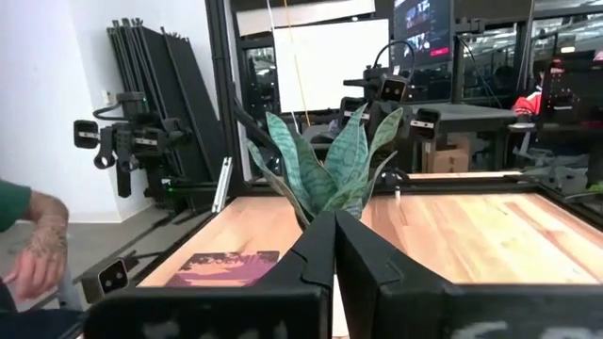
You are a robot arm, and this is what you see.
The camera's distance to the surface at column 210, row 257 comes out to 0.49 m.
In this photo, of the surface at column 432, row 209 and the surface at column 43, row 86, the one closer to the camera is the surface at column 432, row 209.
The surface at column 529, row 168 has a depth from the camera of 3.11 m.
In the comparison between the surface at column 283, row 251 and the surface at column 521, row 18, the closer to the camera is the surface at column 283, row 251.
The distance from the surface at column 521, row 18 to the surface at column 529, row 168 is 1.51 m.
